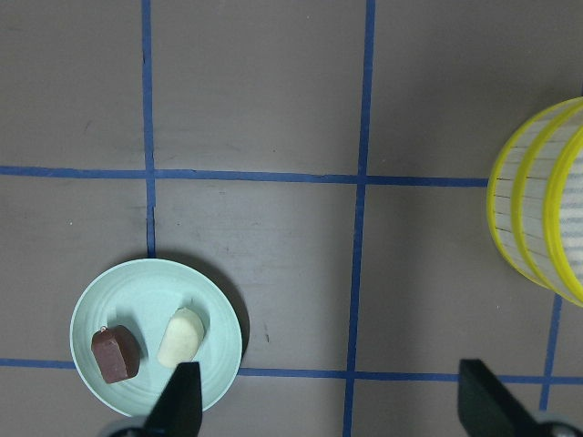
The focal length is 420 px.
I want to know how far the brown bun at column 115, row 353 is from the white bun at column 180, row 336. (in m) 0.075 m.
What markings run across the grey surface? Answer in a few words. A grid of blue lines
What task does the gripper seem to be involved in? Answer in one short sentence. It seems to be moving small items into or out of a round dish.
Report the depth value at the brown bun at column 115, row 353. (in m) 0.465 m.
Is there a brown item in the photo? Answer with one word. Yes
